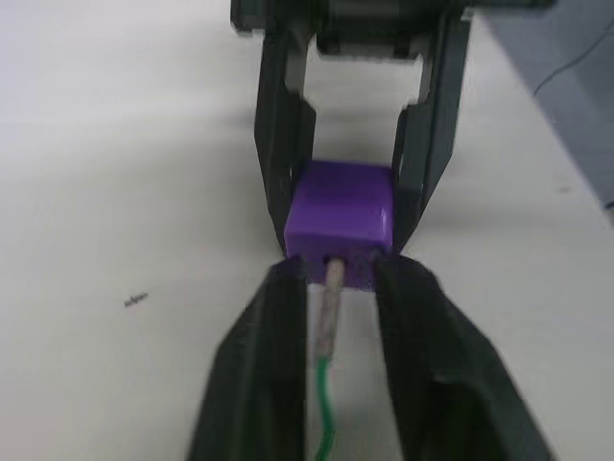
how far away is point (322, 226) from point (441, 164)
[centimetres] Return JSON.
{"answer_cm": 3.8}
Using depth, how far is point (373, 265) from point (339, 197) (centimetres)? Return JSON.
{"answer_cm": 3.3}
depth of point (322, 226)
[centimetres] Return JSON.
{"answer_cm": 10.6}
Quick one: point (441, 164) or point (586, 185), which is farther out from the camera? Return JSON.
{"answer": "point (586, 185)"}
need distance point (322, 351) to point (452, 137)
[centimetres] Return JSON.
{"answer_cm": 6.9}
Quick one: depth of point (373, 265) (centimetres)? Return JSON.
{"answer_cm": 8.5}
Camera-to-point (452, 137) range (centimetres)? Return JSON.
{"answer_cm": 10.6}
